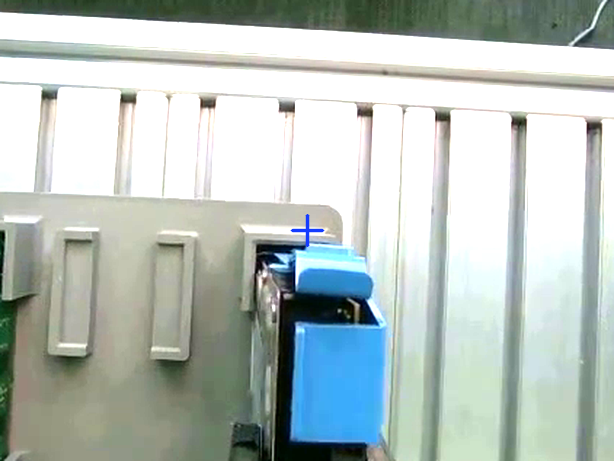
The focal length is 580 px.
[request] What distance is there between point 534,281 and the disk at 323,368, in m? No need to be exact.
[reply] 0.21
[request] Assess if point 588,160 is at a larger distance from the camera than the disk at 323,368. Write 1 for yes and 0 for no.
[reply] 1
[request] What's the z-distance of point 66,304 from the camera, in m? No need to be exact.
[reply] 0.26
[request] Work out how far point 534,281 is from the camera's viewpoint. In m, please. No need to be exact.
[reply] 0.30
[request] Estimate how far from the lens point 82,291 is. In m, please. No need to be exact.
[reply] 0.26
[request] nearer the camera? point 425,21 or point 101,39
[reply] point 101,39
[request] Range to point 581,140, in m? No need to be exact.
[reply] 0.30
